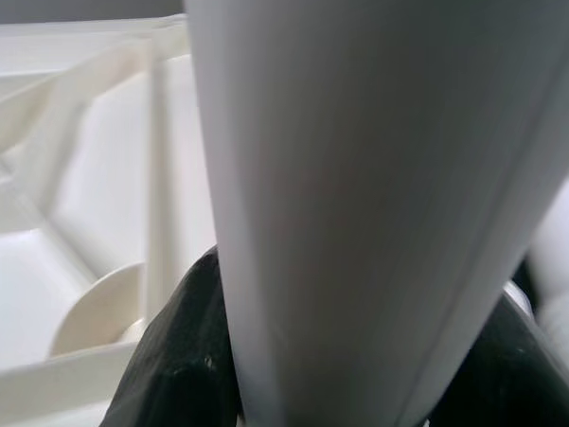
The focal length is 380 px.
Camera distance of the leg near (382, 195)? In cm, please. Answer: I'd say 4.9 cm.
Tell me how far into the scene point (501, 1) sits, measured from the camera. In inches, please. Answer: Roughly 1.5 in.
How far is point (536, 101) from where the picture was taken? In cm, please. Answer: Its depth is about 4.4 cm.
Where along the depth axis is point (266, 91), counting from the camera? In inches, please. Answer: Point (266, 91) sits about 1.9 in away.
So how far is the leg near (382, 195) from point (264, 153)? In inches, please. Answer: Looks like 0.7 in.
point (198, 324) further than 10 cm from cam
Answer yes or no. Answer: no
